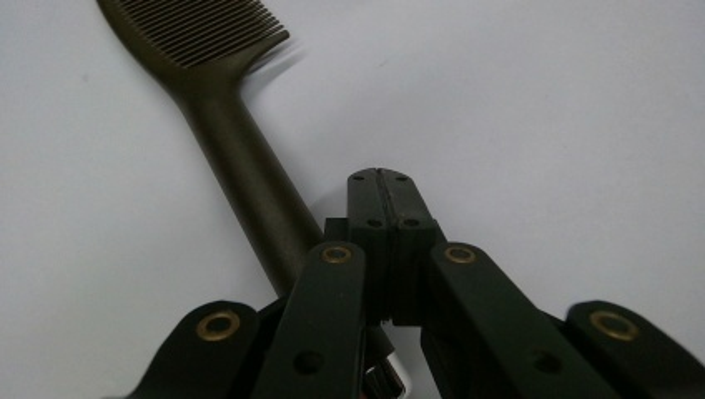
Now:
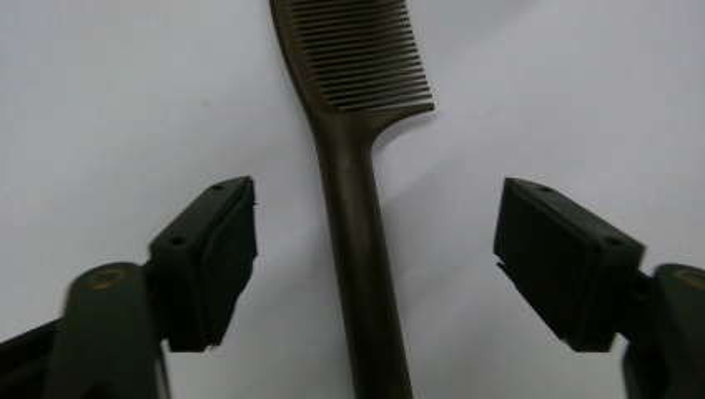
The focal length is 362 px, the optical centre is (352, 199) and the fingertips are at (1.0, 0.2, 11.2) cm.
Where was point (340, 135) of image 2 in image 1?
[200, 90]
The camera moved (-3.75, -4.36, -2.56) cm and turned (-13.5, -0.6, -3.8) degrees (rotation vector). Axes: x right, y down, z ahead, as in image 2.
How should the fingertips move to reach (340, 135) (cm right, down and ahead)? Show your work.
Match in image 1: (200, 90)
Lens distortion: small
Without the rotation = (200, 90) rotated by (13.5, 0.6, 3.8) degrees = (199, -23)
Shift in y = -23 − 135 = -158 px
Pixels from centre = -23 − 199 = -222 px
Depth = (focal length × move down − pixels from centre × move ahead) ÷ shift = (362 × (-4.36) − (-222) × (-2.56)) ÷ (-158) = (-1578.32 − 568.32) ÷ (-158) = -2146.64 ÷ (-158) = 13.6 cm
Right of the camera = (x − centre x) × depth ÷ focal length = (340 − 352) × 13.6 ÷ 362 = -0.5 cm
Down from the camera = (y − centre y) × depth ÷ focal length = (135 − 199) × 13.6 ÷ 362 = -2.4 cm
From the fingertips = (right, down, depth) − fingertips = (-0.5, -2.4, 13.6) − (1.0, 0.2, 11.2) = (-1.5, -2.6, 2.4) cm
Between the fingers? no
